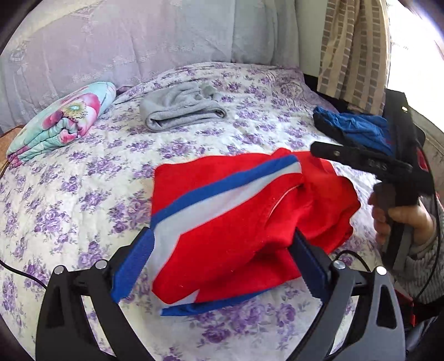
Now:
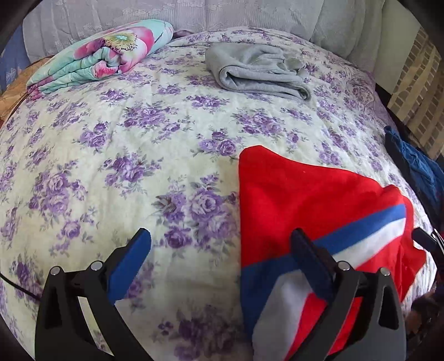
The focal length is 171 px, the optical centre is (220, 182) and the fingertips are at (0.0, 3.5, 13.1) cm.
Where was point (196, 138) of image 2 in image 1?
[131, 171]
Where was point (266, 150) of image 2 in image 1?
[168, 164]
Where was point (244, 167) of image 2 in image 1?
[155, 179]
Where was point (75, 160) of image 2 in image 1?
[61, 200]
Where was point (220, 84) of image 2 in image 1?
[149, 129]
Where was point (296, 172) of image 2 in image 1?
[186, 170]
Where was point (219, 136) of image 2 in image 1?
[146, 166]
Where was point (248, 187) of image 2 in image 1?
[156, 189]
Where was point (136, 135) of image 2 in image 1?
[95, 179]
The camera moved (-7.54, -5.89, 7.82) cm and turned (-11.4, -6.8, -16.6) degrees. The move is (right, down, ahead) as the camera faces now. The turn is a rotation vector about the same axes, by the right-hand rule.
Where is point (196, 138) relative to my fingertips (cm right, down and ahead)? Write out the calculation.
Same point in image 1: (131, 171)
Lens distortion: too large to triangulate
Depth ≈ 19.3 cm
Right of the camera ≈ -2.8 cm
Down from the camera ≈ -5.2 cm
From the fingertips = (right, down, depth) − fingertips = (-2.8, -5.2, 19.3) − (0.0, 3.5, 13.1) = (-2.8, -8.7, 6.2) cm
Between the fingers? no
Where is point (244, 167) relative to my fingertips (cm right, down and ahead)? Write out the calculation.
Same point in image 1: (155, 179)
Lens distortion: too large to triangulate
Depth ≈ 15.5 cm
Right of the camera = (x − centre x) × depth ÷ focal length = (244 − 220) × 15.5 ÷ 171 = 2.2 cm
Down from the camera = (y − centre y) × depth ÷ focal length = (167 − 182) × 15.5 ÷ 171 = -1.4 cm
From the fingertips = (right, down, depth) − fingertips = (2.2, -1.4, 15.5) − (0.0, 3.5, 13.1) = (2.2, -4.9, 2.4) cm
Between the fingers? no
